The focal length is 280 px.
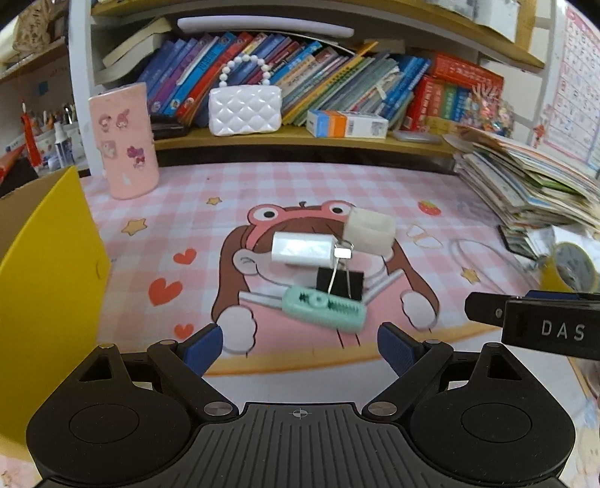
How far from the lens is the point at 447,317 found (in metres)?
0.229

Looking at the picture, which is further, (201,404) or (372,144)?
(372,144)

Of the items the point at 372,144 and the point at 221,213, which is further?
the point at 372,144

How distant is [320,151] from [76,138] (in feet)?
1.825

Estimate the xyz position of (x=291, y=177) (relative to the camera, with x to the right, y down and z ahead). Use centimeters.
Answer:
(-1.5, -12.1, 40.8)

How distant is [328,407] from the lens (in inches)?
2.38

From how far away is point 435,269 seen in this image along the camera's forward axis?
10.95 inches

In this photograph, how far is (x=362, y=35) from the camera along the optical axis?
1.409 ft

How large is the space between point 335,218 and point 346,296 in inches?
5.08

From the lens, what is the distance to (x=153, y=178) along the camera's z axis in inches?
14.09

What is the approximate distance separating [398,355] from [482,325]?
0.569 feet

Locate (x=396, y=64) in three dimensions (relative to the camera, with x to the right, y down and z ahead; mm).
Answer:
(182, -374, 422)

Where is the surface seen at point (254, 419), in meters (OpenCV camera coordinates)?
(-0.011, 0.037, 0.056)

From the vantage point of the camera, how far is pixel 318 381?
7.17 inches

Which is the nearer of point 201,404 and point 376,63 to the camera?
point 201,404

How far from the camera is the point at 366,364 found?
0.194m

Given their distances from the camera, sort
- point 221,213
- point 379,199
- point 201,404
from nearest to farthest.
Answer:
point 201,404
point 221,213
point 379,199

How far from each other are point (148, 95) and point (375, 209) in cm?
46.3

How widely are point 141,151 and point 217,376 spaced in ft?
1.020

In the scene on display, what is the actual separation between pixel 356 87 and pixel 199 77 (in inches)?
11.48

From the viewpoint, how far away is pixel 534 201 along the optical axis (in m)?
0.290

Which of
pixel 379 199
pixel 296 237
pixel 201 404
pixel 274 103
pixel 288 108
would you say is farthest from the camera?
pixel 288 108

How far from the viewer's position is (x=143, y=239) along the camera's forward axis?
28.1cm
